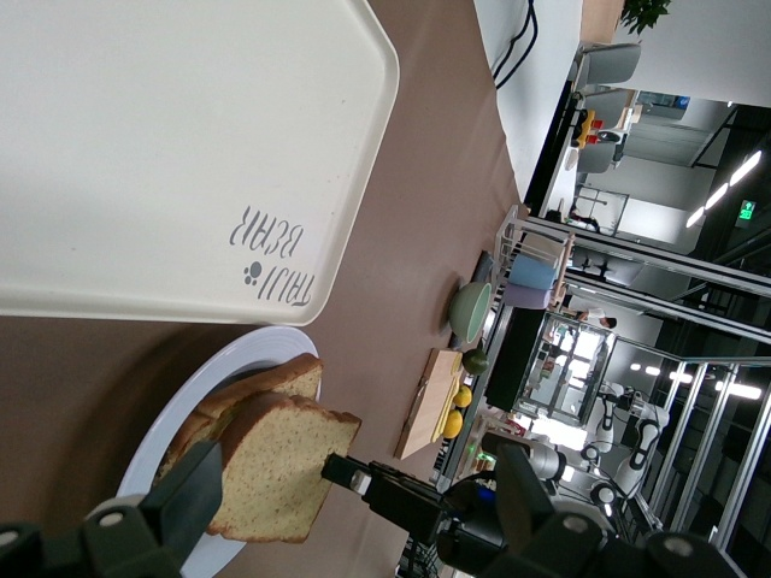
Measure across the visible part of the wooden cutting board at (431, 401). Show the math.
Actual size ≈ 24.1 cm
Edges: (413, 453), (451, 350)
Size in pixels = √((451 - 413)² + (453 - 350)²) = 110 px
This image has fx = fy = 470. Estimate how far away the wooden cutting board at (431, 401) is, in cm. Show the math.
Depth = focal length · actual size / size in pixels = 470 · 24.1 / 110 = 103.0 cm
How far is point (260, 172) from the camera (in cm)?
33.0
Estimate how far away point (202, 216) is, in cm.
29.5
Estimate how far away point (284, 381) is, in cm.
37.2
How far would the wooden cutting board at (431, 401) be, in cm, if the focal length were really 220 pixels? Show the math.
Depth = focal length · actual size / size in pixels = 220 · 24.1 / 110 = 48.2 cm
